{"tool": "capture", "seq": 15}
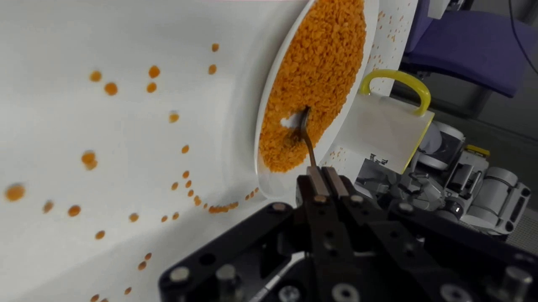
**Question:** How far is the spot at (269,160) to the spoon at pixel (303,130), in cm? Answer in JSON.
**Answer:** {"estimate_cm": 3.7}

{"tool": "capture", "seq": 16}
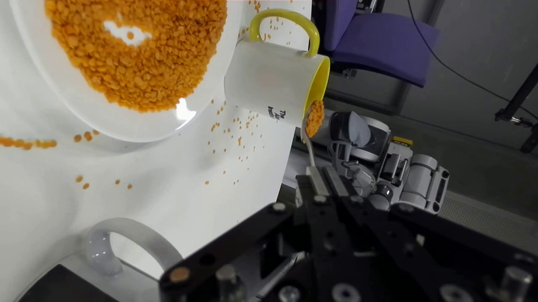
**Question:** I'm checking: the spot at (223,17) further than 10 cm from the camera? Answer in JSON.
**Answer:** {"estimate": true}

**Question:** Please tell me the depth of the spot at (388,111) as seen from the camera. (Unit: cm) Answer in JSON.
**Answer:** {"estimate_cm": 258.1}

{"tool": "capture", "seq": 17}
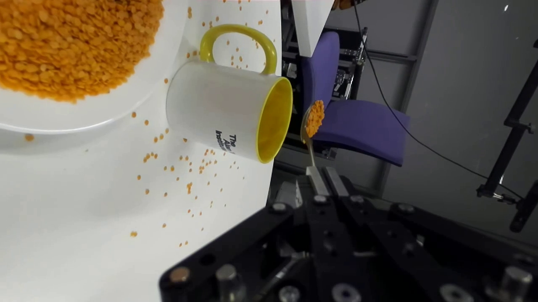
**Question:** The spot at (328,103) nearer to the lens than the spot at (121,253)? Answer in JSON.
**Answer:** {"estimate": false}

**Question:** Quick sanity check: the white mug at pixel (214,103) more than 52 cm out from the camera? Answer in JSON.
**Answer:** {"estimate": false}

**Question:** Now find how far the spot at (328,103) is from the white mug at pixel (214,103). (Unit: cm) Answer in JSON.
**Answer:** {"estimate_cm": 163.6}

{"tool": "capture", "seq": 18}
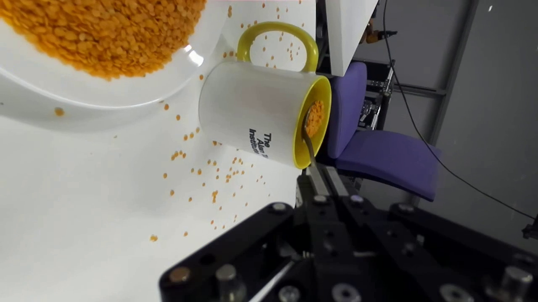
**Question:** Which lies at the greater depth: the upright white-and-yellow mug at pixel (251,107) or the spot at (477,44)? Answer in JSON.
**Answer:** {"estimate": "spot at (477,44)"}

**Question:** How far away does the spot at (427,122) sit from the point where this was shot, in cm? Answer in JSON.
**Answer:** {"estimate_cm": 260.9}

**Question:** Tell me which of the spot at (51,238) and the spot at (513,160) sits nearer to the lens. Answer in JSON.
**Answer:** {"estimate": "spot at (51,238)"}

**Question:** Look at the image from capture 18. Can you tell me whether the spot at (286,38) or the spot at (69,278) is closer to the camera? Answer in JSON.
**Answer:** {"estimate": "spot at (69,278)"}

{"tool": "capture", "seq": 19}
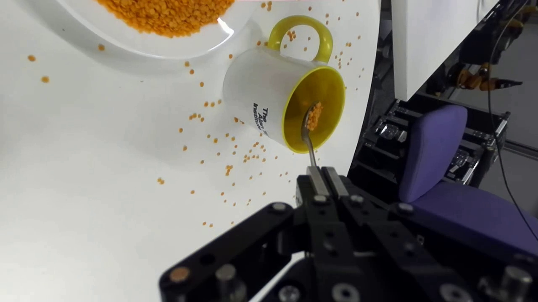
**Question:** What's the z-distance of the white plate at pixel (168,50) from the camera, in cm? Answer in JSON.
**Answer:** {"estimate_cm": 23.2}

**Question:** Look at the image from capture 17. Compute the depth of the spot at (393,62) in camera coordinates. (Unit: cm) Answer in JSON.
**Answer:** {"estimate_cm": 267.7}

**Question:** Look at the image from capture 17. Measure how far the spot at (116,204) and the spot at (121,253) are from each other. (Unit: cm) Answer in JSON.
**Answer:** {"estimate_cm": 5.3}

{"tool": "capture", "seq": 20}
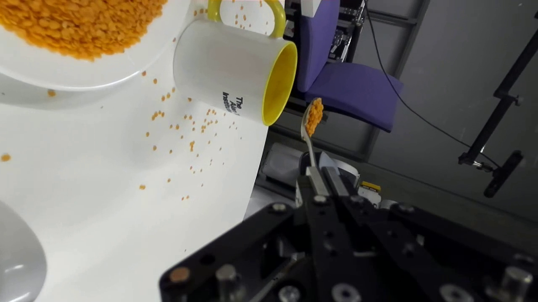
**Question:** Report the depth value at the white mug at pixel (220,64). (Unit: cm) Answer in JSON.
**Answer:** {"estimate_cm": 25.1}

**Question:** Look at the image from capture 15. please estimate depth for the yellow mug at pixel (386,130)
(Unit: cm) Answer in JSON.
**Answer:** {"estimate_cm": 32.3}

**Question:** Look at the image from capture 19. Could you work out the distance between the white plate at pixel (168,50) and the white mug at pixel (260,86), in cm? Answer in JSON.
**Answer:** {"estimate_cm": 8.1}

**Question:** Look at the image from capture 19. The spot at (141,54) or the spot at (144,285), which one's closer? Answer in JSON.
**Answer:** {"estimate": "spot at (141,54)"}

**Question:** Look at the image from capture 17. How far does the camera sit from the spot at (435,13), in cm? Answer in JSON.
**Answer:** {"estimate_cm": 250.5}

